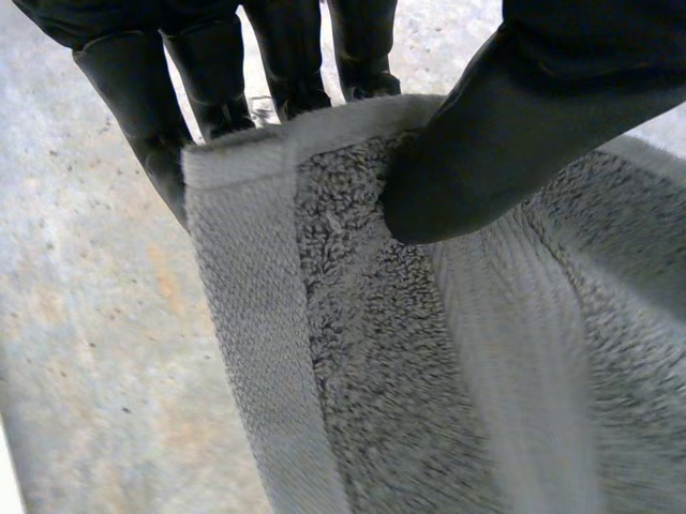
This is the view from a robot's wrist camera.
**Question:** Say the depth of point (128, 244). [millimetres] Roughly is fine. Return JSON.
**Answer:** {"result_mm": 575}

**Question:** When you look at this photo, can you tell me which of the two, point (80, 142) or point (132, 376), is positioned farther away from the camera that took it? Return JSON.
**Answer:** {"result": "point (80, 142)"}

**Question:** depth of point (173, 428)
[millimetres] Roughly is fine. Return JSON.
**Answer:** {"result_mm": 496}

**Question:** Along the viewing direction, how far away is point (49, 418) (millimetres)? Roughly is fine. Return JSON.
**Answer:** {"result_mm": 491}

